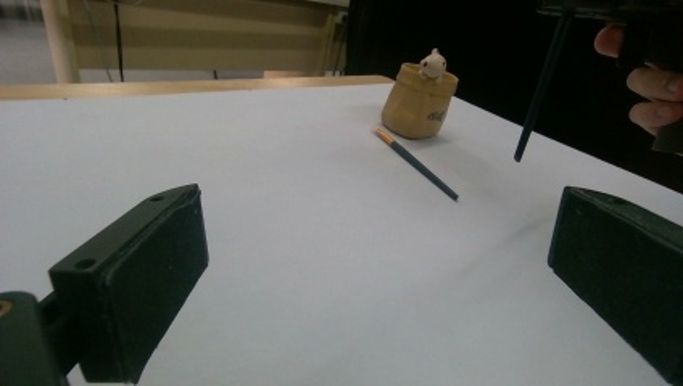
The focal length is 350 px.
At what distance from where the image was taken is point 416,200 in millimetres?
315

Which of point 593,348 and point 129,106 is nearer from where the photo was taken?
point 593,348

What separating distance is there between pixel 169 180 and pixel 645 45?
0.348 m

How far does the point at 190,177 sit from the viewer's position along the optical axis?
270 mm

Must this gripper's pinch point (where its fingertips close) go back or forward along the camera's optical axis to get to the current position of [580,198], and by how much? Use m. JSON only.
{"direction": "back", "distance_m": 0.030}

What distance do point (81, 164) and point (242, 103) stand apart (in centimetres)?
20.0

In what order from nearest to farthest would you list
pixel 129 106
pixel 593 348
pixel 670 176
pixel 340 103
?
1. pixel 593 348
2. pixel 129 106
3. pixel 340 103
4. pixel 670 176

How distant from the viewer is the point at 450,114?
1.835ft

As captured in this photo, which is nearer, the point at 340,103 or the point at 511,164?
the point at 511,164

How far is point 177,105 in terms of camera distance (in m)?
0.373

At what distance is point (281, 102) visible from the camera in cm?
45.1

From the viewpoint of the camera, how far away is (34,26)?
2605mm

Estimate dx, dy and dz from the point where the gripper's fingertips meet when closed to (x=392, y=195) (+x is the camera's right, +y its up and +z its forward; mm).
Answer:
(36, 4, 200)

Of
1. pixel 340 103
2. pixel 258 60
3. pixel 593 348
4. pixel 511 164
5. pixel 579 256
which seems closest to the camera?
pixel 579 256

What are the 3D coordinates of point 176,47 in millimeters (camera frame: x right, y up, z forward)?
(-690, 612, 1463)

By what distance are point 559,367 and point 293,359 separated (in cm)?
14.9

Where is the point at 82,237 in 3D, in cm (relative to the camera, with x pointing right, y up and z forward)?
(-14.7, -2.6, 19.9)

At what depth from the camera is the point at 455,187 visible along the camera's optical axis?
0.351m

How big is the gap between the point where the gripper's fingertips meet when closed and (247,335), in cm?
10.5

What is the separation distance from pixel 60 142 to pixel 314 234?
0.214 meters

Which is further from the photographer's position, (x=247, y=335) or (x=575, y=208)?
(x=247, y=335)

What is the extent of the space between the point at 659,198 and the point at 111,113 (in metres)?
0.633

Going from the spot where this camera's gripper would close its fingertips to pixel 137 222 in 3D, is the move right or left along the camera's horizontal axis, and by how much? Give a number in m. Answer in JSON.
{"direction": "left", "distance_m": 0.052}

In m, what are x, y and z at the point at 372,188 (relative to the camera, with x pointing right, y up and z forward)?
(0.030, 0.003, 0.315)

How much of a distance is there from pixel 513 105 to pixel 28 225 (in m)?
1.099

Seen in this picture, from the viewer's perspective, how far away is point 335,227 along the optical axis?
0.846 ft

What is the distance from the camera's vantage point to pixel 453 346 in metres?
0.192
